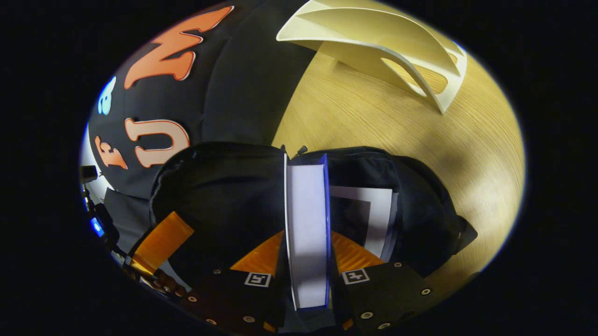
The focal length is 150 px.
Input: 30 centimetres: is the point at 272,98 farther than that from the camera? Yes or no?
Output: yes
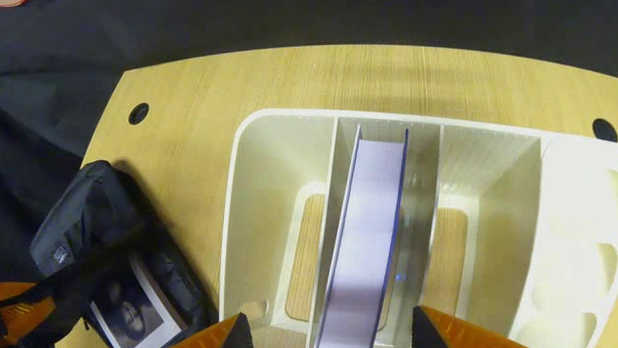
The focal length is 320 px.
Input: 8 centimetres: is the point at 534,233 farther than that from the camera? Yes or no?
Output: yes
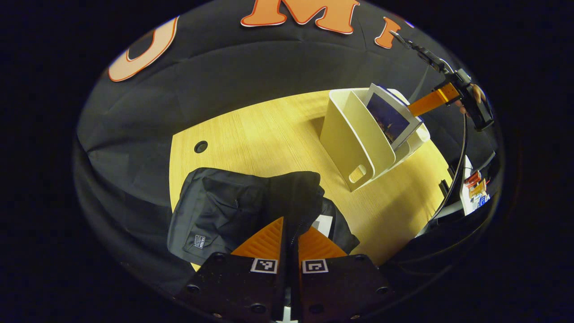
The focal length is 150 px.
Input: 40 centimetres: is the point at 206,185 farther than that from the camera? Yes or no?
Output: no
